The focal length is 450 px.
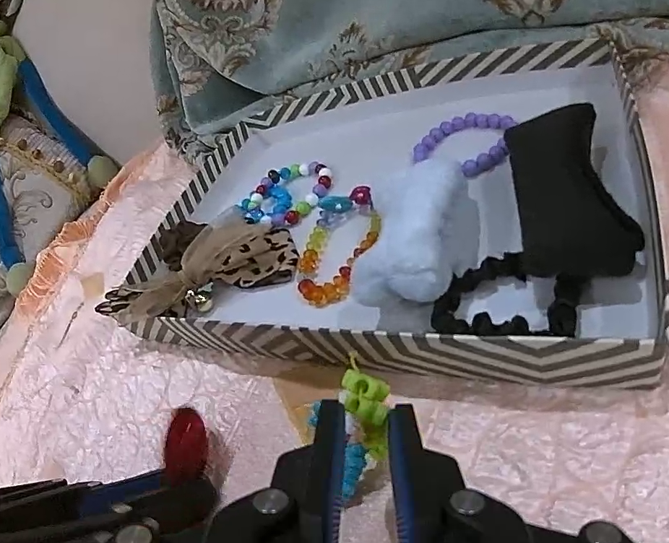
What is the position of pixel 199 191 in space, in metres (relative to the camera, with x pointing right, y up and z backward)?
(-0.117, 0.070, -0.368)

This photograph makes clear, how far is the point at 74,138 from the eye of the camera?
0.784m

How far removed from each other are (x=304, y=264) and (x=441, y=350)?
127 millimetres

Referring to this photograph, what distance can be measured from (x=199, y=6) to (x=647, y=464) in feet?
1.752

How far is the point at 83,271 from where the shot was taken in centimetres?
48.5

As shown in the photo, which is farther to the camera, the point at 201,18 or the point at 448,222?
the point at 201,18

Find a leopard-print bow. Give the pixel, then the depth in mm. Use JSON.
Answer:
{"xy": [235, 256], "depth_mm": 271}

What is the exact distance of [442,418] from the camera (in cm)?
16.1

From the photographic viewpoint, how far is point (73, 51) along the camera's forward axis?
63.7 cm

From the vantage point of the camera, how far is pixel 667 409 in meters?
0.116

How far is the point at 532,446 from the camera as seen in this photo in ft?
0.445

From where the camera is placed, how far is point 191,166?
0.517 meters

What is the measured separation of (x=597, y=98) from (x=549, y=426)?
20.9cm

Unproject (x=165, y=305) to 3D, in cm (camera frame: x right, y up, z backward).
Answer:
(-10.7, -2.1, -26.6)

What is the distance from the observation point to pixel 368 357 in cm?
18.0

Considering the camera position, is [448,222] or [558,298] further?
[448,222]

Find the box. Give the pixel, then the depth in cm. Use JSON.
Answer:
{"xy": [409, 352], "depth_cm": 16.1}

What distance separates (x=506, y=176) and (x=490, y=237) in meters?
0.047

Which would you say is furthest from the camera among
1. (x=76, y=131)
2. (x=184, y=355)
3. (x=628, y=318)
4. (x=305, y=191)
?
(x=76, y=131)
